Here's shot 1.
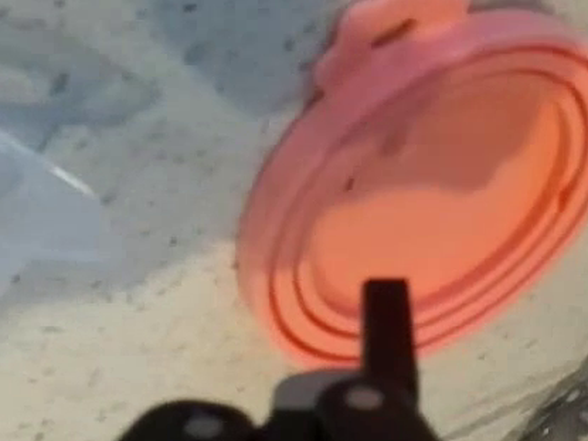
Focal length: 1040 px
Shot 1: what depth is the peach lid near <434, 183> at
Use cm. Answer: 22.2 centimeters
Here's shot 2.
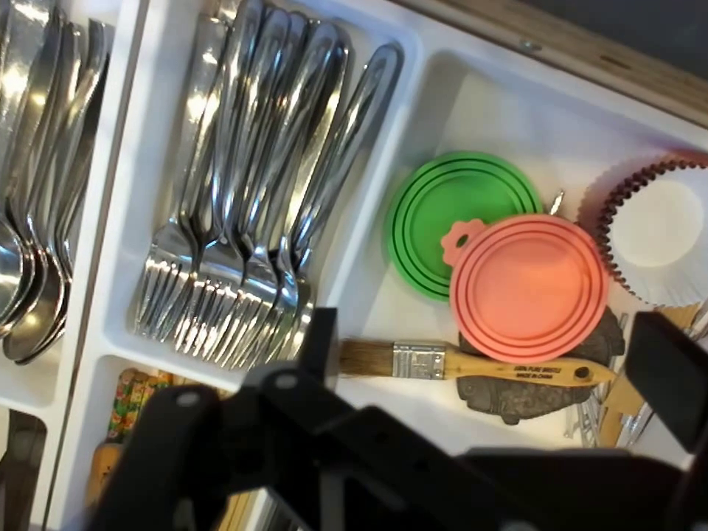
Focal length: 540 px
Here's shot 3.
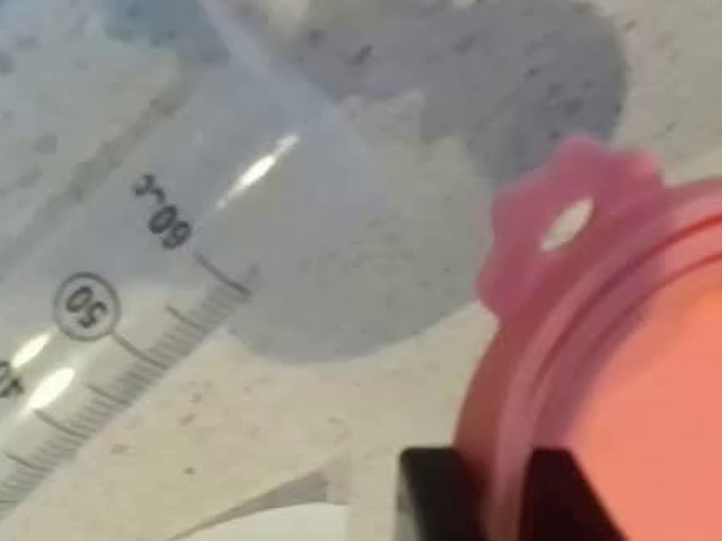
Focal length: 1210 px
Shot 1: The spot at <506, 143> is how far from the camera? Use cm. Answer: 22.4 centimeters
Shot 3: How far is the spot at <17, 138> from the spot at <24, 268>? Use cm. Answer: 2.0 centimeters
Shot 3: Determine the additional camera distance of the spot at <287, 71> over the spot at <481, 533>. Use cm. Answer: 5.7 centimeters
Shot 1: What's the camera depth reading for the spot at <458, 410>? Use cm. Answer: 31.3 centimeters
